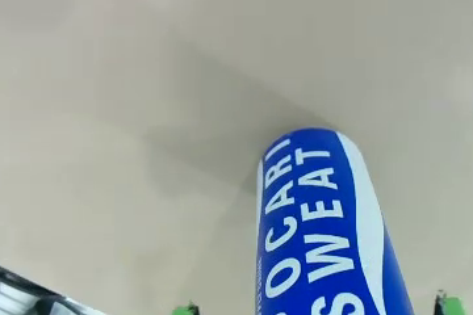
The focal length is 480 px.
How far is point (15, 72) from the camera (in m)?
0.180
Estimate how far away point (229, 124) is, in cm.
20.5
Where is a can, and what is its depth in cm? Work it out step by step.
Pixel: (323, 268)
Edge pixels: (256, 288), (405, 288)
Size in the image = 405 - 256 = 149 px
Physical size ≈ 4.2 cm
Distance from the camera = focal length · physical size / size in the image = 480 · 4.2 / 149 = 13.5 cm
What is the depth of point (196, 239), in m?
0.237
